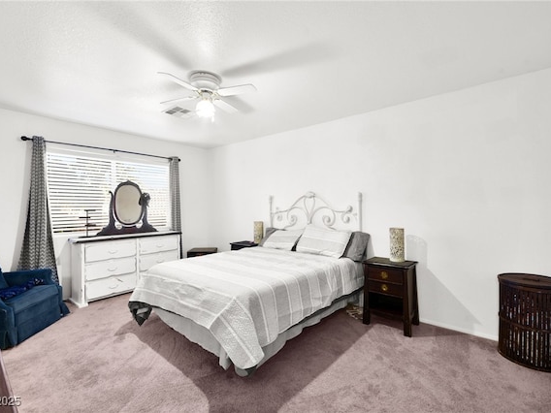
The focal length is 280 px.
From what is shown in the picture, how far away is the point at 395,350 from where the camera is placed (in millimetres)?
2586

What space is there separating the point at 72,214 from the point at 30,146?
104 cm

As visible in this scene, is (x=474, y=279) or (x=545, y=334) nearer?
(x=545, y=334)

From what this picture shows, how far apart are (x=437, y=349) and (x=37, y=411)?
3.19m

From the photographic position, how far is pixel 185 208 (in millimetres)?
5561

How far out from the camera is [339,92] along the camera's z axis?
305 centimetres

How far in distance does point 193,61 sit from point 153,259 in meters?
3.32

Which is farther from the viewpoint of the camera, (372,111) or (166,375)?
(372,111)

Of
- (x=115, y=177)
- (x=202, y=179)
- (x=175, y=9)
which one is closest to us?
(x=175, y=9)

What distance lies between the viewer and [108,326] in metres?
3.16

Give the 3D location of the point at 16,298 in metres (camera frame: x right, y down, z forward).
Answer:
(-2.74, 0.97, 2.94)

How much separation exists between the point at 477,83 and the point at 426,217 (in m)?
1.47

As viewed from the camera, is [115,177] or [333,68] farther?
[115,177]

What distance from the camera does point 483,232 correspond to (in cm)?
284

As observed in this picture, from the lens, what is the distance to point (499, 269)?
2.75 m

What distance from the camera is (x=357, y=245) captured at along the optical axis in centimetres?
352

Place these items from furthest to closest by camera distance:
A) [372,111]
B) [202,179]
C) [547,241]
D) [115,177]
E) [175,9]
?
1. [202,179]
2. [115,177]
3. [372,111]
4. [547,241]
5. [175,9]

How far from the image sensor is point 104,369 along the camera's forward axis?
91.5 inches

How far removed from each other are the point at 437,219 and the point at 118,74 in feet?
11.7

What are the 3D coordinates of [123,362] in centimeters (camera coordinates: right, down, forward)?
(-133, 136, 244)

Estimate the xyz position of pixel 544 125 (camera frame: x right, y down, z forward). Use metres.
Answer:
(2.48, -0.75, 2.55)

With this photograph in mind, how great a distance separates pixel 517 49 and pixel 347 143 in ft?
6.26

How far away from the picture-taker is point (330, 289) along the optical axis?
116 inches
